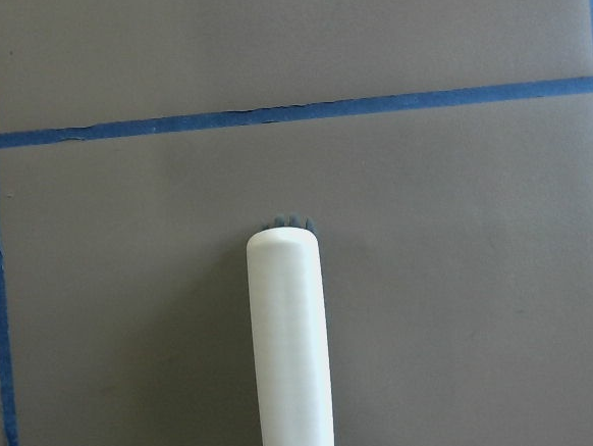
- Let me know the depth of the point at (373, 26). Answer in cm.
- About 30 cm
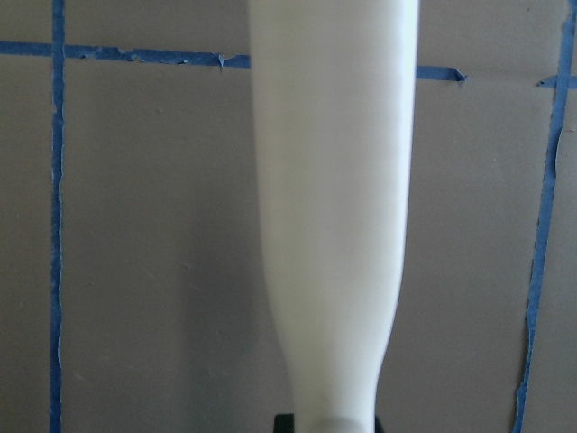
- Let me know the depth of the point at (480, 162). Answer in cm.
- About 34 cm
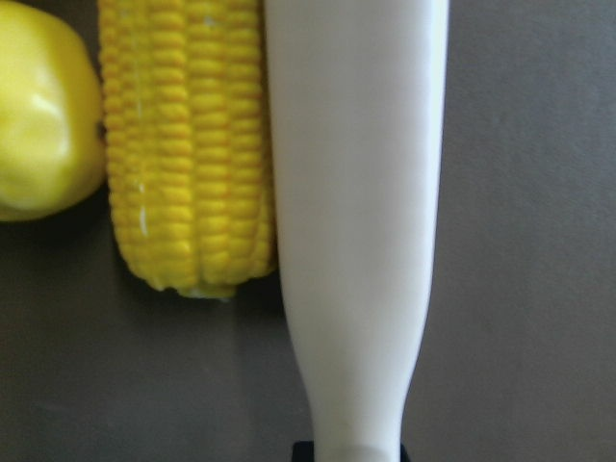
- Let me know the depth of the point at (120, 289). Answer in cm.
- About 16 cm
